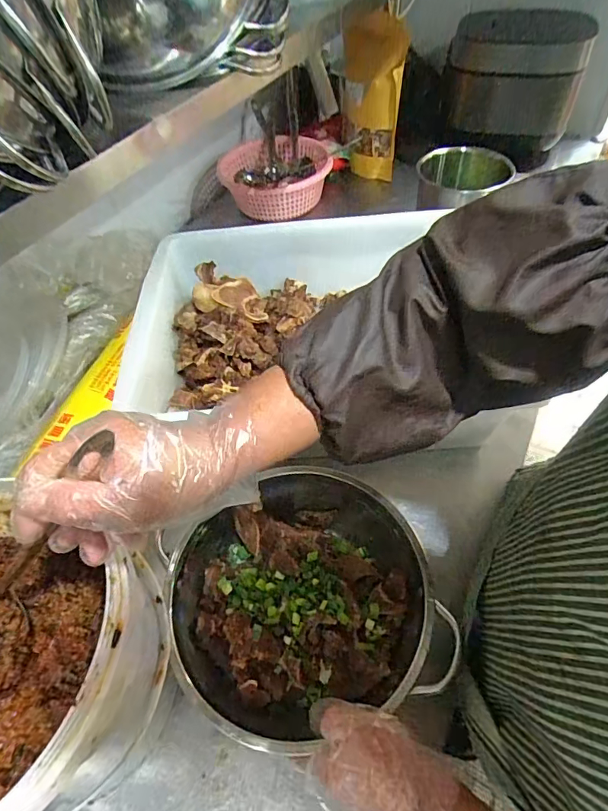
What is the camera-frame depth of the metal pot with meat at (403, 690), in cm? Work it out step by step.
Edge pixels: (172, 667), (423, 548)
Physical size across the view ≈ 29.7 cm
Apparent size = √((423 - 172)² + (667 - 548)²) = 278 px
Focal length ≈ 450 px
Depth = focal length · physical size / apparent size = 450 · 29.7 / 278 = 48.1 cm
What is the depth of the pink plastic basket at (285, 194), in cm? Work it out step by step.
Edge pixels: (216, 168), (332, 168)
Physical size across the view ≈ 26.6 cm
Apparent size = 332 - 216 = 116 px
Depth = focal length · physical size / apparent size = 450 · 26.6 / 116 = 103.2 cm
